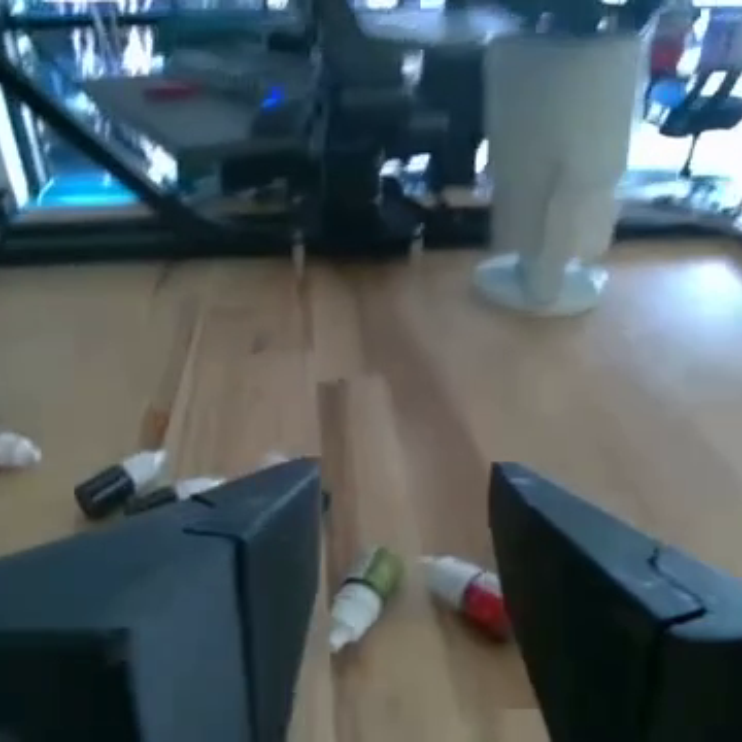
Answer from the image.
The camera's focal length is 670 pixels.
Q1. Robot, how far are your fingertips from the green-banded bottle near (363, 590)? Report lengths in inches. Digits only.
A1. 7

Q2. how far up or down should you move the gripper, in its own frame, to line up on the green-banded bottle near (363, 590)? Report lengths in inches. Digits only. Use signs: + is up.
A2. -5

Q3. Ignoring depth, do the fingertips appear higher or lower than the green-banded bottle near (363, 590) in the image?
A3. higher

